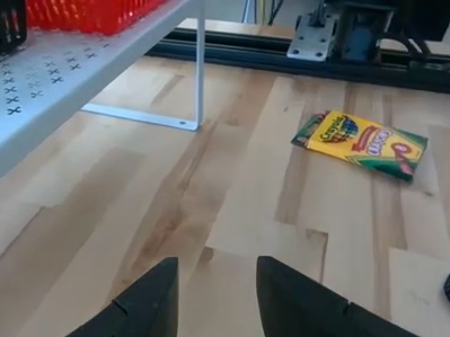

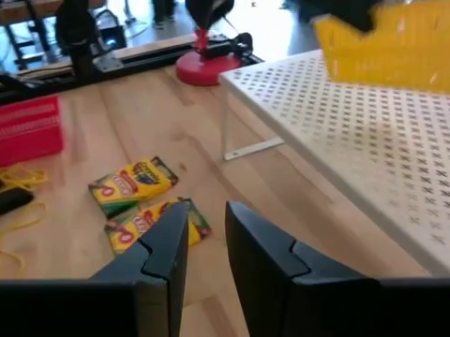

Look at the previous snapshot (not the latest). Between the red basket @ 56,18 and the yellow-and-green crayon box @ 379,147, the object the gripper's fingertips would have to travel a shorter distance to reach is the red basket.
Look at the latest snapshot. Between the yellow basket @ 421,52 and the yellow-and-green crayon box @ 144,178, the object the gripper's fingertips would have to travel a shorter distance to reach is the yellow basket.
